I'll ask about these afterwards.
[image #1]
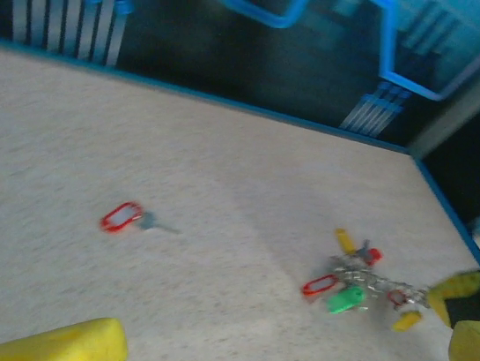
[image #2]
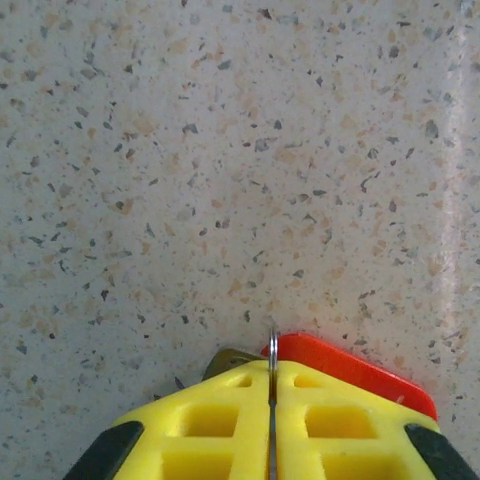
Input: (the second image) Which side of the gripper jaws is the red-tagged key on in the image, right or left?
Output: right
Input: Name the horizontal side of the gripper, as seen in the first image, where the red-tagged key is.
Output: left
